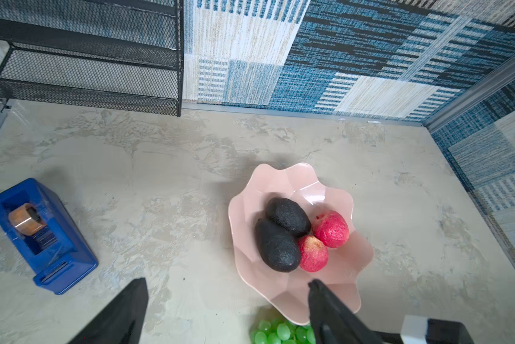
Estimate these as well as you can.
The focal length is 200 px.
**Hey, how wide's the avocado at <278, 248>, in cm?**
6.2 cm

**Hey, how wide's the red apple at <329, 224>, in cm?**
5.4 cm

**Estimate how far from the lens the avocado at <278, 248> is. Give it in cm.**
32.3 cm

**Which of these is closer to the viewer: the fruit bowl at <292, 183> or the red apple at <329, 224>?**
the red apple

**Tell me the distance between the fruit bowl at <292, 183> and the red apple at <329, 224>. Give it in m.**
0.101 m

